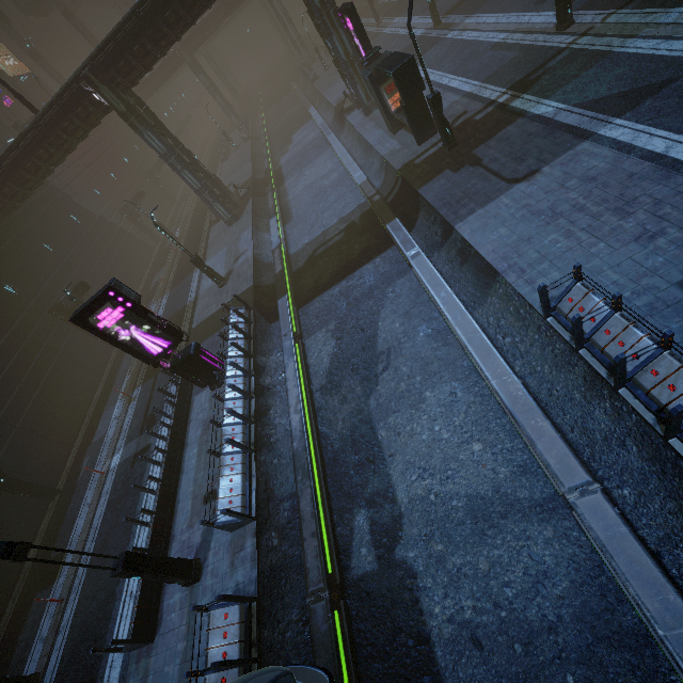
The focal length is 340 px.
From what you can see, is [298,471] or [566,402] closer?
[566,402]

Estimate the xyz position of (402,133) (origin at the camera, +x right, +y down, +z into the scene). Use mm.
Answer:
(3594, -12156, 20000)

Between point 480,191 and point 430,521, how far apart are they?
11.8 m

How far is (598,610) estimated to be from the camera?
6395 millimetres

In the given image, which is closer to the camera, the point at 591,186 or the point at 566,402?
the point at 566,402

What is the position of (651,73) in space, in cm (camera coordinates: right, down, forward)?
(1067, -924, 1176)

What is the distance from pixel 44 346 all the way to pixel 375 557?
2542 centimetres

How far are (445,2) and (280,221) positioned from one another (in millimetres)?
25569

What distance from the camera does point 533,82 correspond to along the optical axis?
1546 centimetres

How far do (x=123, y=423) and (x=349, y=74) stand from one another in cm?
2623

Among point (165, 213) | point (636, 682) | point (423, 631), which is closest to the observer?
point (636, 682)

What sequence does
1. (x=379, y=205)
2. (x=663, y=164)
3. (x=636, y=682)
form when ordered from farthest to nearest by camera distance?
(x=379, y=205)
(x=663, y=164)
(x=636, y=682)

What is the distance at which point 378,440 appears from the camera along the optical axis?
1094cm

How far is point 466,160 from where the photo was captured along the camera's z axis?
1491cm

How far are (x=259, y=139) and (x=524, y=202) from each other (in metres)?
44.0

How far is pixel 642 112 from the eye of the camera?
11.0 m

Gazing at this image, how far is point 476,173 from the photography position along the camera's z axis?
1403 cm

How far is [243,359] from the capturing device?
1533 cm

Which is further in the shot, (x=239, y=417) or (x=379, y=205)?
(x=379, y=205)

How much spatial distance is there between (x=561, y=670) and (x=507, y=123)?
59.0ft

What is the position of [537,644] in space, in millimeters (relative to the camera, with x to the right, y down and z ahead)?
(3777, 5835, 6586)

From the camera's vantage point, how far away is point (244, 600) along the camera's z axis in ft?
28.6

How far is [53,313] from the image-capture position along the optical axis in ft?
79.5
